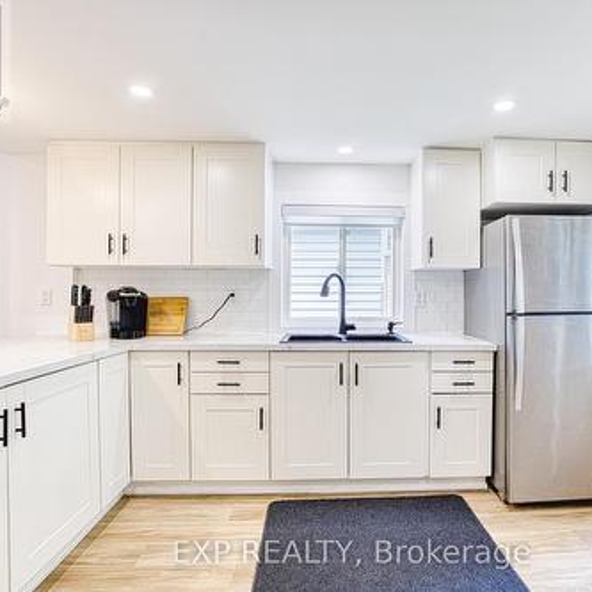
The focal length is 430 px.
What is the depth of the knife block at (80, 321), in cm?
271.9
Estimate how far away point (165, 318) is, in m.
3.100
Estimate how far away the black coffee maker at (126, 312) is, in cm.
285.9
